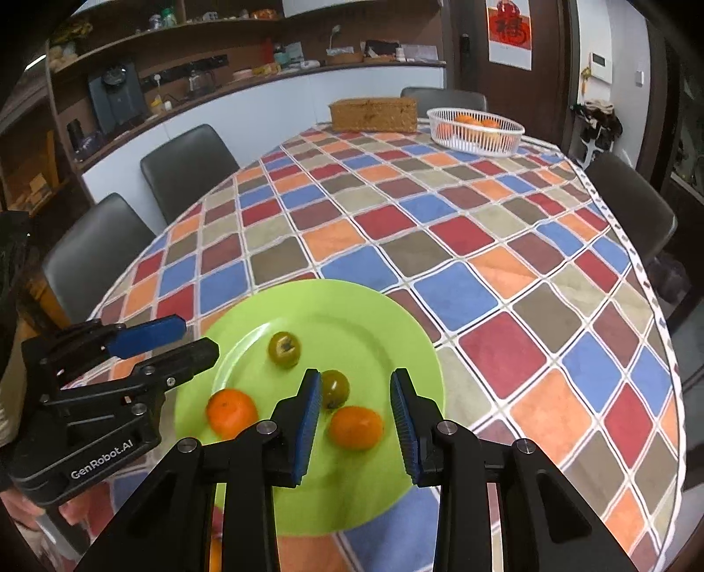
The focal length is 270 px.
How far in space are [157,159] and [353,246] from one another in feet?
2.989

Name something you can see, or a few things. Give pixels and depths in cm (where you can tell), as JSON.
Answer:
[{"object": "green plate", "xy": [361, 308], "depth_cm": 23.9}, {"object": "white mesh basket", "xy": [475, 131]}, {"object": "woven box", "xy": [372, 115], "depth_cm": 64.1}]

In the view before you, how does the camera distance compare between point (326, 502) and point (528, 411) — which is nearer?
point (326, 502)

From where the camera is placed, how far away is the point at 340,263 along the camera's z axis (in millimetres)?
304

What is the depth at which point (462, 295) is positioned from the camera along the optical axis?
25.6 cm

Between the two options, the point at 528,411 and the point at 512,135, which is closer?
the point at 528,411

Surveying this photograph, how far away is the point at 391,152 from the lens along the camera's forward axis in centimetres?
54.2

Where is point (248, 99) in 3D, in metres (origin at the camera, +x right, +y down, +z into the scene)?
(-0.539, -1.023, 1.001)

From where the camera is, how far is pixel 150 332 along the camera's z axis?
0.439ft

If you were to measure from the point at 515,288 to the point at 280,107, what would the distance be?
5.224ft

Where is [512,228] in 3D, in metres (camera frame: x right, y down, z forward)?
(0.218, -0.104, 0.323)

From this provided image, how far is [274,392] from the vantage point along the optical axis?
205 millimetres

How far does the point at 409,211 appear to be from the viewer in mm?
363

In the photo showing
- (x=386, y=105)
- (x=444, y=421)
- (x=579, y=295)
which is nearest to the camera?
(x=444, y=421)

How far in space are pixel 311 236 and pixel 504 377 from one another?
280 mm

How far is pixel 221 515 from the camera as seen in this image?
0.461ft

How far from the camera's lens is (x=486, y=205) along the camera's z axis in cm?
36.5

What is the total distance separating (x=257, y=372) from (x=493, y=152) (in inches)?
26.19
